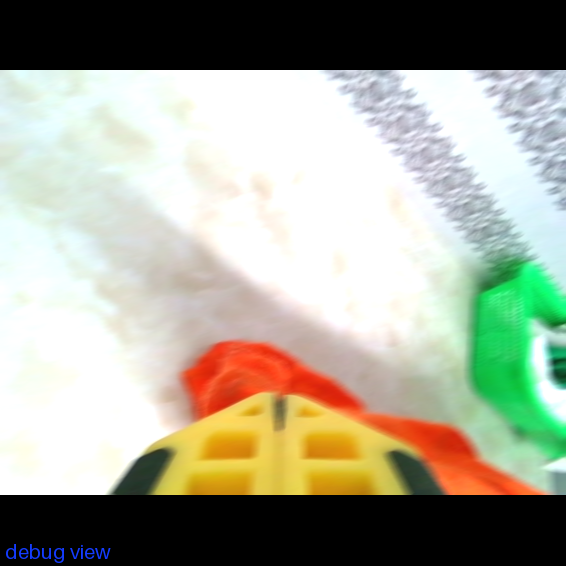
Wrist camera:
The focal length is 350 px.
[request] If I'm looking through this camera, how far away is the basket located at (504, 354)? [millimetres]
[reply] 512 mm
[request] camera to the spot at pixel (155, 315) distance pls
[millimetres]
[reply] 280 mm
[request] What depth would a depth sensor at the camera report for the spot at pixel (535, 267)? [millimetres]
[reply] 586 mm
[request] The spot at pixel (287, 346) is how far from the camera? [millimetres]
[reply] 352 mm
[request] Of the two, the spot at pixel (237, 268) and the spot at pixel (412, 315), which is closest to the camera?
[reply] the spot at pixel (237, 268)
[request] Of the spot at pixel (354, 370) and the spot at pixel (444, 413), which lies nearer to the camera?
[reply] the spot at pixel (354, 370)
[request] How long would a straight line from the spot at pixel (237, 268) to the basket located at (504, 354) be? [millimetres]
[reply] 431 mm
